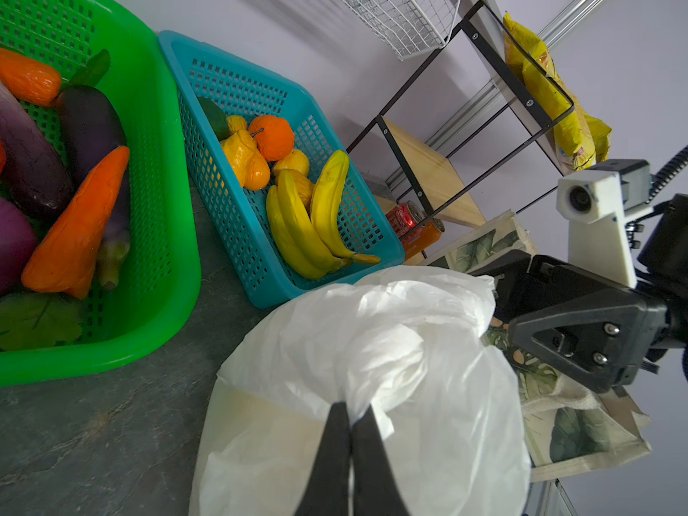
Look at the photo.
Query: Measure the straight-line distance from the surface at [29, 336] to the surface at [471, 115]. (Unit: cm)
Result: 86.2cm
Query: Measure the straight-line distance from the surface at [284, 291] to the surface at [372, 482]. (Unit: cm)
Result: 21.4cm
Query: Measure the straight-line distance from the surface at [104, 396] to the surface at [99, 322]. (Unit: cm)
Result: 5.8cm
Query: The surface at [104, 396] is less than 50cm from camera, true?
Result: yes
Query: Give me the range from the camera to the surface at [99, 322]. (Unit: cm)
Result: 24.8cm
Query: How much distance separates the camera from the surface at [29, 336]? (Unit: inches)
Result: 7.0in
